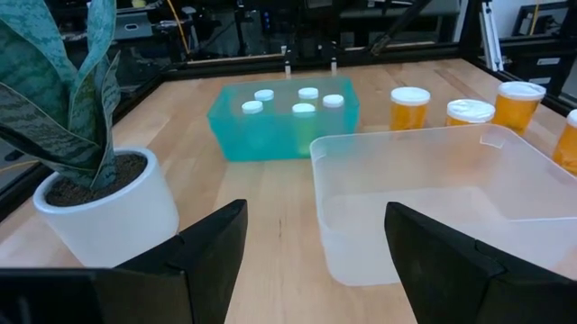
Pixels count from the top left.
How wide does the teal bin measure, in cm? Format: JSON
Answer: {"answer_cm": 18.3}
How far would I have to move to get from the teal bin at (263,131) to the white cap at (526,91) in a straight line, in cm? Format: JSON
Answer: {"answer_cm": 31.8}
